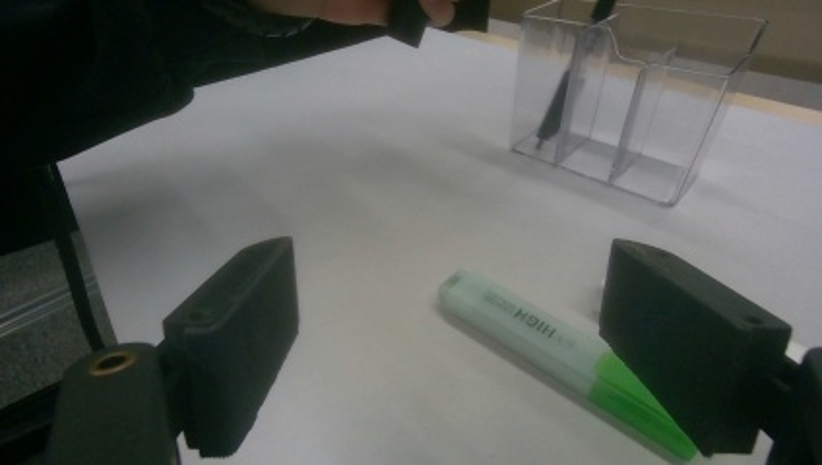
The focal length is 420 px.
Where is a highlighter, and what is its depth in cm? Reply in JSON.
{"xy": [567, 353], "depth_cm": 17.8}
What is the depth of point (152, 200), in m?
0.305
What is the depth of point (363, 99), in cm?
43.2
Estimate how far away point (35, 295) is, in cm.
114.1
